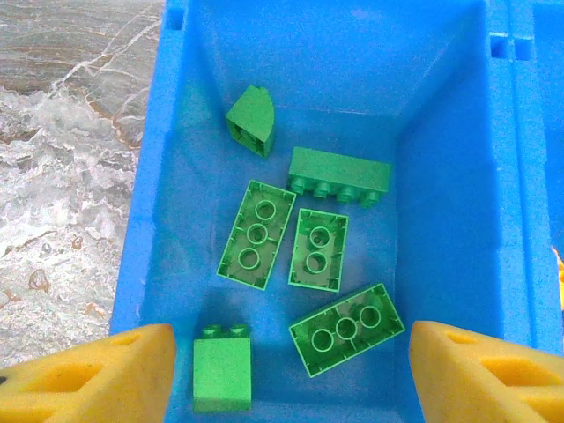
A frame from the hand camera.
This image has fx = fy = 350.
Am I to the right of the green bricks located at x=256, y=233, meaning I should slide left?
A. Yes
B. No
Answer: A.
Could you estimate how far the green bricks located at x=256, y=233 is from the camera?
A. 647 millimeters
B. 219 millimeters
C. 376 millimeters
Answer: B.
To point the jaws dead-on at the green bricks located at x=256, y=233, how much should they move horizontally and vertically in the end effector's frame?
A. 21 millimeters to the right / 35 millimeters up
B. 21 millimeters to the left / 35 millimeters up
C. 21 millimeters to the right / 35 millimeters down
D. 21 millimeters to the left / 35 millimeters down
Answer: D.
